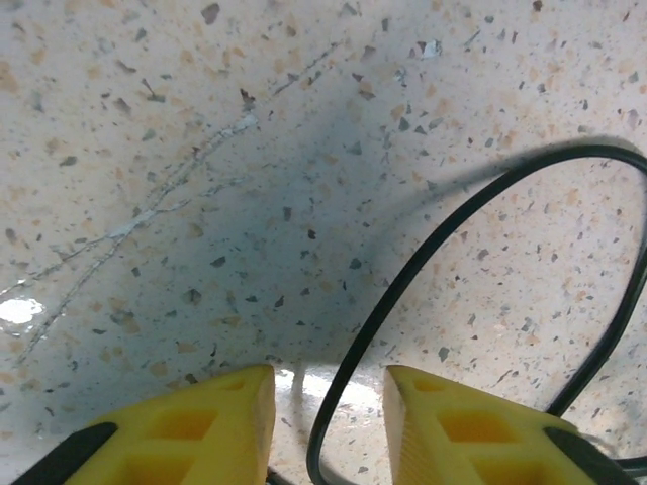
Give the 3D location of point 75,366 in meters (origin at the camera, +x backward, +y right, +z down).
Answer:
(-0.078, -0.050, 0.025)

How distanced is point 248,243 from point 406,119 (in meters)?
0.04

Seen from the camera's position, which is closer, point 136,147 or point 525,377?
point 136,147

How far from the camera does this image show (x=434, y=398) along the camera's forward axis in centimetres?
7.2

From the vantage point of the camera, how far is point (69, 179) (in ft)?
0.23

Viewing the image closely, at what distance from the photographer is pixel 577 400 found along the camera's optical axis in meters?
0.13

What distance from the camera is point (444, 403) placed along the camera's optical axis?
7.1 centimetres

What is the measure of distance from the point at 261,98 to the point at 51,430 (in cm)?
8.0

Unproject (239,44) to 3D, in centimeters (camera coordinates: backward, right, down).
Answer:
(-7.0, -1.5, -3.5)

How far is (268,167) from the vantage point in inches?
3.07

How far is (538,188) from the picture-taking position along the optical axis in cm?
9.9

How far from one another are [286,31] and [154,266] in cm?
5.1

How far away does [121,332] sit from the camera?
79 millimetres

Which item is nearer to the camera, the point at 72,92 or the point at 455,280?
the point at 72,92

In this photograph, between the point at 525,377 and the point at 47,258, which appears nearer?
the point at 47,258

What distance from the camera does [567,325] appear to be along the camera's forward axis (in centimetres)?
11.7

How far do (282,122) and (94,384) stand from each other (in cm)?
6.6

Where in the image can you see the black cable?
[425,253]
